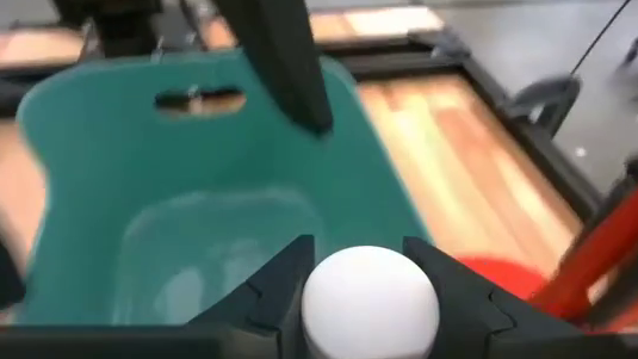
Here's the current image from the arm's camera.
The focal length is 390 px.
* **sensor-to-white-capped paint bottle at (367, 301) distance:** 7.5 centimetres
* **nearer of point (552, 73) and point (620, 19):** Point (552, 73)
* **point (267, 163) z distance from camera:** 30.5 centimetres
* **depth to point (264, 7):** 7.7 centimetres
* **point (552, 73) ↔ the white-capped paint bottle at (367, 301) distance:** 247.5 centimetres
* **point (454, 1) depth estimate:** 272.0 centimetres
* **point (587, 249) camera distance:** 14.5 centimetres
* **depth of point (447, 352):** 7.3 centimetres
